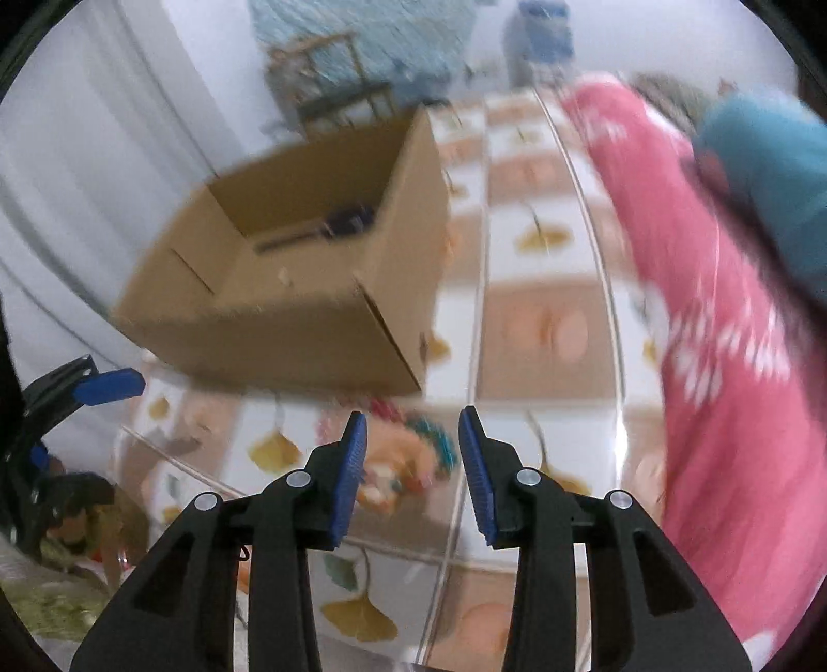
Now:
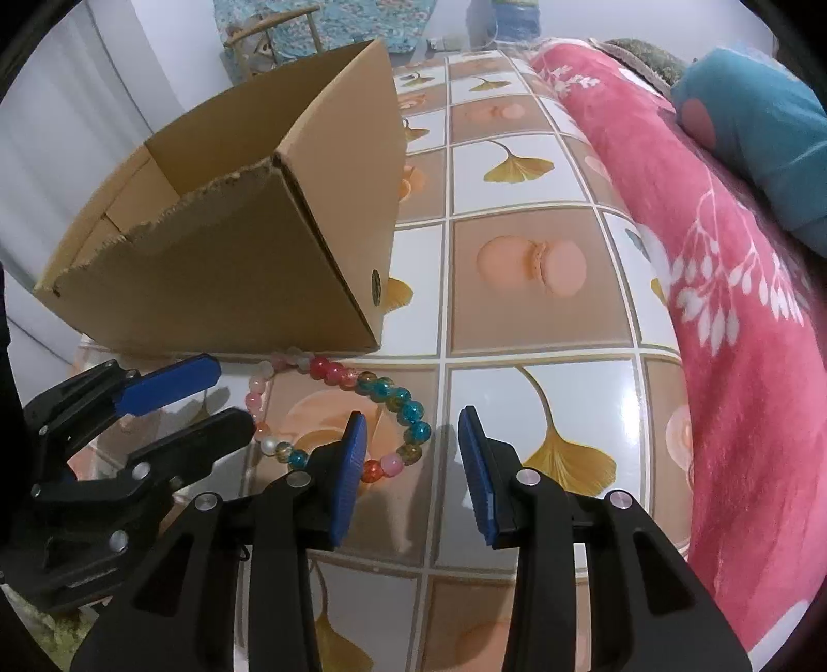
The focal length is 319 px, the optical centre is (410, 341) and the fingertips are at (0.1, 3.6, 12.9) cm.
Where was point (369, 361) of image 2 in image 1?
[415, 404]
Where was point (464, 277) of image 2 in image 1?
[491, 339]
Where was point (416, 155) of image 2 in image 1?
[457, 215]
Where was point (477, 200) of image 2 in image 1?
[506, 267]
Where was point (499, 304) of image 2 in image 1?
[516, 363]
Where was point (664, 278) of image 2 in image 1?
[662, 336]
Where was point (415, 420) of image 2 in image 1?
[447, 449]
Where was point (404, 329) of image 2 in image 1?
[443, 379]
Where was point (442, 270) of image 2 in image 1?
[474, 331]
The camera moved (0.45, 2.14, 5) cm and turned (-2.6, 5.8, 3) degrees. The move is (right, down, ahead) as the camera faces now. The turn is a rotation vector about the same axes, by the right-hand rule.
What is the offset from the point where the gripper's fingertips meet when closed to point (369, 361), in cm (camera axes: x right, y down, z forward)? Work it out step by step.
Match in image 1: (415, 404)
Lens distortion: small
With the camera's turn undone = (415, 404) rotated by (2.6, -5.8, -3) degrees = (386, 390)
Parallax in y = 390 - 361 = 29 px
Pixels from centre = 390 - 341 = 49 px
Depth = (focal length · move down - pixels from centre · move ahead) / parallax = (319 · 2.14 - 49 · 5) / 29 = (682.66 - 245) / 29 = 437.66 / 29 = 15.1 cm
Right of the camera = (x - centre x) · depth / focal length = (369 - 410) · 15.1 / 319 = -1.9 cm
Down from the camera = (y - centre y) · depth / focal length = (361 - 341) · 15.1 / 319 = 0.9 cm
From the fingertips = (right, down, depth) - fingertips = (-1.9, 0.9, 15.1) - (0.1, 3.6, 12.9) = (-2.0, -2.7, 2.2) cm
Between the fingers? no
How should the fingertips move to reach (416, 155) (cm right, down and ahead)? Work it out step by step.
Match in image 1: (457, 215)
Lens distortion: too large to triangulate
Estimated depth ≈ 23.8 cm
Right of the camera ≈ 0.6 cm
Down from the camera ≈ -15.9 cm
From the fingertips = (right, down, depth) - fingertips = (0.6, -15.9, 23.8) - (0.1, 3.6, 12.9) = (0.5, -19.5, 10.9) cm
Between the fingers? no
